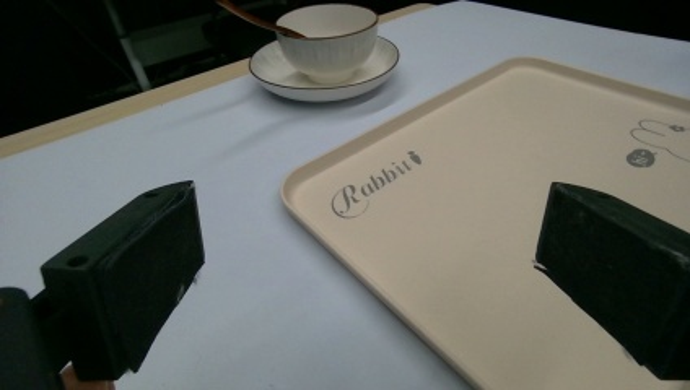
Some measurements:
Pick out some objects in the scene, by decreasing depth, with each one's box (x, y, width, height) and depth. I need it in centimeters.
- white saucer: [249, 37, 150, 65], 44.4 cm
- white teacup: [277, 3, 101, 81], 35.4 cm
- beige tray: [283, 58, 407, 332], 26.9 cm

